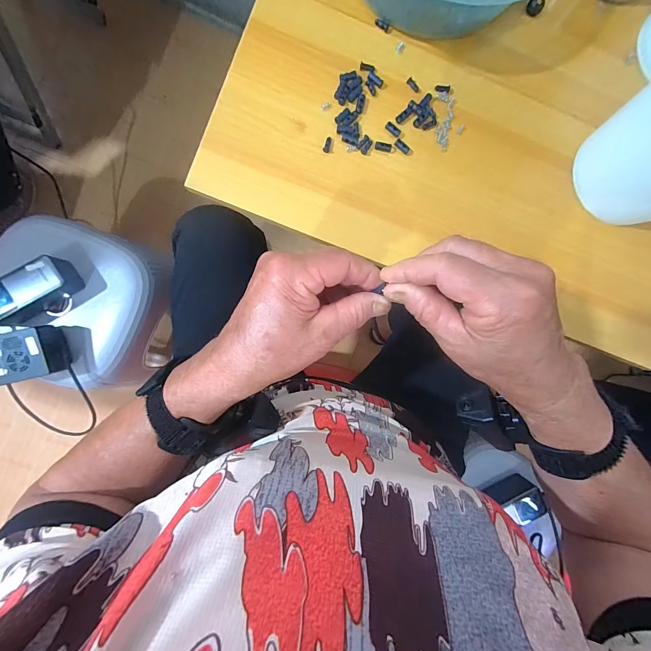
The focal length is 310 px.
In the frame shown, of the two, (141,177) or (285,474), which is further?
(141,177)

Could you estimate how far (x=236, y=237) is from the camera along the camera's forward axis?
38.8 centimetres

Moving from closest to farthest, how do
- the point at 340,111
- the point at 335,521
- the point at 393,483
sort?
1. the point at 335,521
2. the point at 393,483
3. the point at 340,111

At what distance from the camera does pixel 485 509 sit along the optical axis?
0.187 meters

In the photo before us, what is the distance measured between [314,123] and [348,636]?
0.410 meters

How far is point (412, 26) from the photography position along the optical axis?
0.334m

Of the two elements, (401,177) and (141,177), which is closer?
(401,177)

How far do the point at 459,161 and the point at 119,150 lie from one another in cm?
84.8

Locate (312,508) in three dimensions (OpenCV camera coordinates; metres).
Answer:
(-0.007, 0.102, 0.170)

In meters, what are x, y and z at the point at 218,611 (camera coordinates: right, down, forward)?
(-0.046, 0.121, 0.130)

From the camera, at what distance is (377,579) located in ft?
0.488

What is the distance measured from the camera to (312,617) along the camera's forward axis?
0.436ft

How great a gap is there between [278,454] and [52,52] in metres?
1.213

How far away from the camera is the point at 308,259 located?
6.92 inches

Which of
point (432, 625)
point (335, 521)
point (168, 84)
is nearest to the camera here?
point (432, 625)

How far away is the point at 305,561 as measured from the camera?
15.0 centimetres

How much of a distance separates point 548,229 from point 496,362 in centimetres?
28.9

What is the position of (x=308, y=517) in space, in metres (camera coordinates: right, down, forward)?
(-0.009, 0.104, 0.166)

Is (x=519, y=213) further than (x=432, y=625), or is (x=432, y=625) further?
(x=519, y=213)

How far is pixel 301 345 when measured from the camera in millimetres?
183

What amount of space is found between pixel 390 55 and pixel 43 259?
1.774 ft

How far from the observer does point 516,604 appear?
0.150 metres

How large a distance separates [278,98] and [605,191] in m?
0.359
